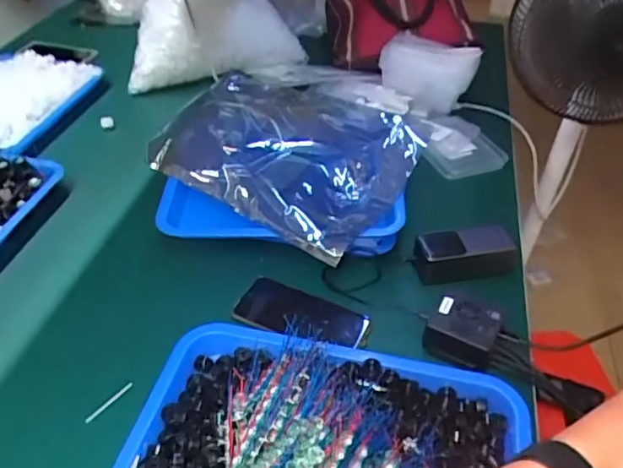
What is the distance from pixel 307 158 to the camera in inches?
30.31

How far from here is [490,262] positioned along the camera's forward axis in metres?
0.747

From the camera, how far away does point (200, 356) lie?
63.9 cm

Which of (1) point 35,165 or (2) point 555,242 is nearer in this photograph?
(1) point 35,165

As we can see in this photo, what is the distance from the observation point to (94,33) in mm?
1162

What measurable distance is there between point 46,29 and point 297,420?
1.035 m

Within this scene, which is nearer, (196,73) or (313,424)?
(313,424)

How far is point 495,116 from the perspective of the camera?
101.8 cm

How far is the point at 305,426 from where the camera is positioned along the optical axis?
50.2cm

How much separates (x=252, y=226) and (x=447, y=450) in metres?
0.351

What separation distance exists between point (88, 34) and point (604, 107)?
3.244ft

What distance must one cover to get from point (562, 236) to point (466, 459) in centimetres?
146.5

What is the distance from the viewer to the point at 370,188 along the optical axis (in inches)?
30.17

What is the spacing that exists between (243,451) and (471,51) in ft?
2.534

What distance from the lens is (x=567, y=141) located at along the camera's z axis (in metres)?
1.063

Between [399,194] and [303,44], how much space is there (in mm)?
633

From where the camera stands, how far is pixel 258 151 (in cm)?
76.1

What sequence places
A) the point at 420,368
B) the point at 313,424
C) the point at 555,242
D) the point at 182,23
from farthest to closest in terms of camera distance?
the point at 555,242 → the point at 182,23 → the point at 420,368 → the point at 313,424

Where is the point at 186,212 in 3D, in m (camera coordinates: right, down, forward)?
(-0.164, -0.028, 0.735)

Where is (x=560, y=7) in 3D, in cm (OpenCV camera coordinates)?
(38.3, -34.9, 86.5)

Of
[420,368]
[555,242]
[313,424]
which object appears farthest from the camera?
[555,242]

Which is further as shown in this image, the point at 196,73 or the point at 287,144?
the point at 196,73

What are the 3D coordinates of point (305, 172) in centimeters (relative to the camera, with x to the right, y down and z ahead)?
(-0.9, -8.4, 77.0)
